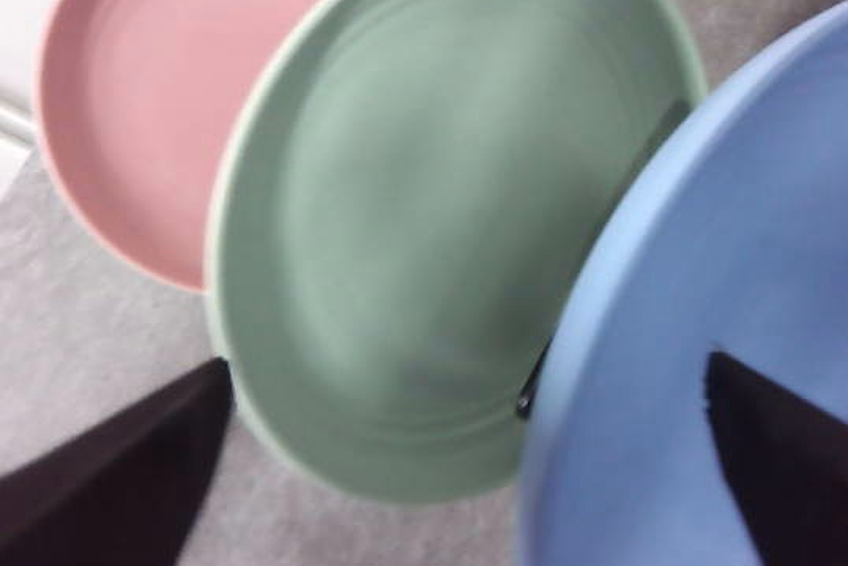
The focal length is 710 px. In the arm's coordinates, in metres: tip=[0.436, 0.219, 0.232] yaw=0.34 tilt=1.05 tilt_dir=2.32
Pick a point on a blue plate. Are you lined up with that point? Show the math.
Blue plate: pixel (787, 256)
Going straight down, the gripper lands at: (767, 521)
Gap right in the image ≈ 0.045 m
Gap up in the image ≈ 0.040 m
Image right, in the arm's axes = (cos(yaw), sin(yaw)) = (cos(0.34), sin(0.34)) = (0.943, 0.333)
Image up, in the arm's axes = (-sin(yaw), cos(yaw)) = (-0.333, 0.943)
Move = gap right · image right + gap up · image up = 0.045 · (0.943, 0.333) + 0.040 · (-0.333, 0.943) = (0.029, 0.053) m
Target = tip + move = (0.436, 0.219) + (0.029, 0.053) = (0.465, 0.272) m
Distance to move = √(0.029² + 0.053²) = 0.060 m
Lined up (within 0.02 m)? 0.060 ≥ 0.02, so no
